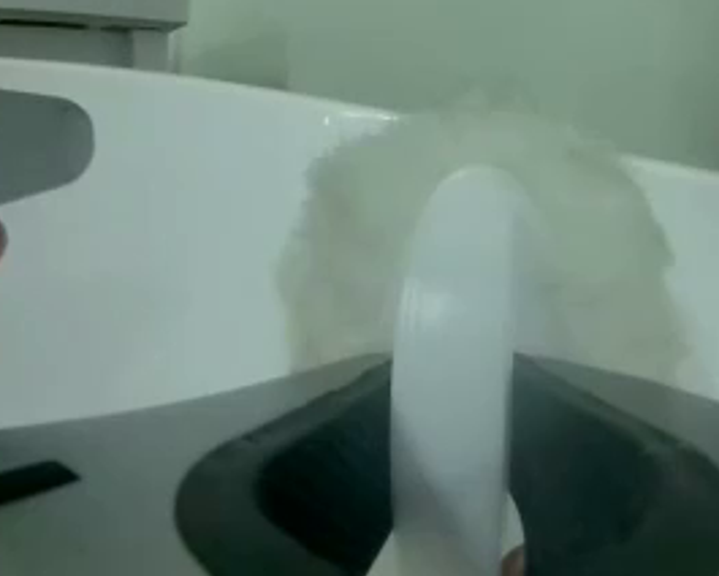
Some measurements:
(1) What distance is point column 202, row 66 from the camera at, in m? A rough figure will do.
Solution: It's about 0.70 meters away.
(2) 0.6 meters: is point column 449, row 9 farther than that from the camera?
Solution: No.
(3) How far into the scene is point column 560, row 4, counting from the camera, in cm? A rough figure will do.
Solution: Somewhere near 31 centimeters.
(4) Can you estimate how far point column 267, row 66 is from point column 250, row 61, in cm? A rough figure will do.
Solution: Close to 4 centimeters.
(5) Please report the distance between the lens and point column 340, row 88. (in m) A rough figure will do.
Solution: Depth: 0.52 meters.
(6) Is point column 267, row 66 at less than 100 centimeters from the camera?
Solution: Yes.
